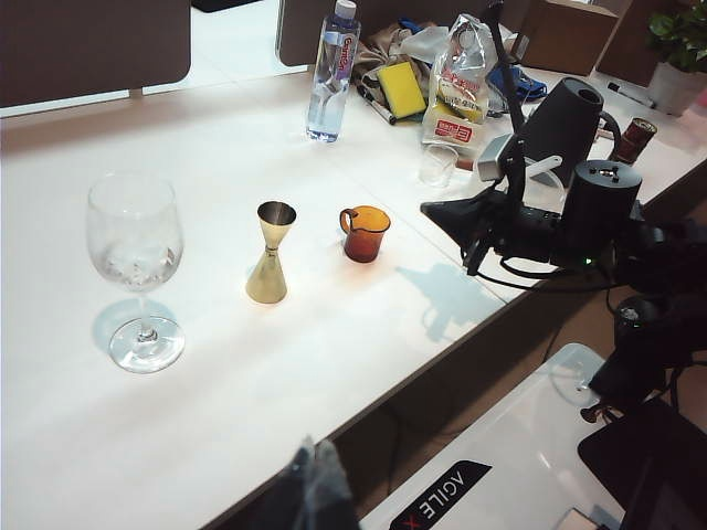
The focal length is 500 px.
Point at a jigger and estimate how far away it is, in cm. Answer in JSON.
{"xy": [266, 286], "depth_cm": 61.8}
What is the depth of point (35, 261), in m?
0.59
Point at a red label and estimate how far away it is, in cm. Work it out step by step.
Pixel: (460, 133)
Opposite edges: (437, 126), (471, 135)
Size in pixels = sqrt((471 - 437)^2 + (135 - 126)^2) = 35 px
Physical size ≈ 6.8 cm
Depth = focal length * physical size / size in pixels = 500 * 6.8 / 35 = 97.1 cm
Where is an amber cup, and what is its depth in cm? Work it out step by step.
Pixel: (365, 223)
Opposite edges: (362, 205), (371, 261)
Size in pixels = sqrt((371 - 362)^2 + (261 - 205)^2) = 57 px
Physical size ≈ 8.0 cm
Depth = focal length * physical size / size in pixels = 500 * 8.0 / 57 = 70.2 cm
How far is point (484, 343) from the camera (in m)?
1.64
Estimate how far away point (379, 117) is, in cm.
105.2
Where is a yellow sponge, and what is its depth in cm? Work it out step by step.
Pixel: (399, 83)
Opposite edges: (391, 65), (410, 113)
Size in pixels = sqrt((410 - 391)^2 + (113 - 65)^2) = 52 px
Physical size ≈ 10.4 cm
Depth = focal length * physical size / size in pixels = 500 * 10.4 / 52 = 100.0 cm
